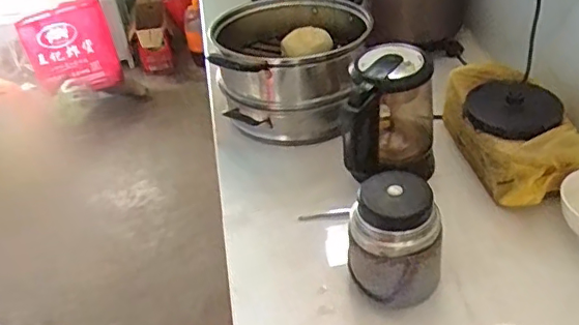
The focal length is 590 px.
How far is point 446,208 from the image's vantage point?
91.5 cm

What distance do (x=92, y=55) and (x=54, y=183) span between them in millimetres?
423

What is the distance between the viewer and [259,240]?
0.871 m

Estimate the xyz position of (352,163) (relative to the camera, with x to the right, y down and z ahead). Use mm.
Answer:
(94, 1, 881)

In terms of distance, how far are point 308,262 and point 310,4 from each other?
500 millimetres

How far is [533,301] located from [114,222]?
4.598ft

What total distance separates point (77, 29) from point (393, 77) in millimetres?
1307

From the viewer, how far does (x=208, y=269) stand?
5.346 ft

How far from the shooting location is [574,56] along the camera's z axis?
885 mm

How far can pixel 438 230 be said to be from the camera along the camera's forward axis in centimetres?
71.8

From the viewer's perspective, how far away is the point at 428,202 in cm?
69.4

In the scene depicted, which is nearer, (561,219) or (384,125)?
(561,219)

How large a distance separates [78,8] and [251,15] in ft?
2.948

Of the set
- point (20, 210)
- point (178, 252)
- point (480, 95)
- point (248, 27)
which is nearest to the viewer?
point (480, 95)

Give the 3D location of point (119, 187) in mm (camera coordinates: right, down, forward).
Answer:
(-532, 79, 1908)

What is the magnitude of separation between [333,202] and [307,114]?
0.520ft

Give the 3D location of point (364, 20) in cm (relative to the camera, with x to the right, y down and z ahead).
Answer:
(13.5, -25.8, 106.3)

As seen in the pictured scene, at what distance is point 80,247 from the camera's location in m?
1.794

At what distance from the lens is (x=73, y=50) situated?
1.877 m

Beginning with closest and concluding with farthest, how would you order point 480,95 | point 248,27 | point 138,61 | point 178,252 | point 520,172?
point 520,172 → point 480,95 → point 248,27 → point 178,252 → point 138,61

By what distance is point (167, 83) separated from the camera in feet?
7.369

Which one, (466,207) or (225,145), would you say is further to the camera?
(225,145)

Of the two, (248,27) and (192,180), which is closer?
(248,27)
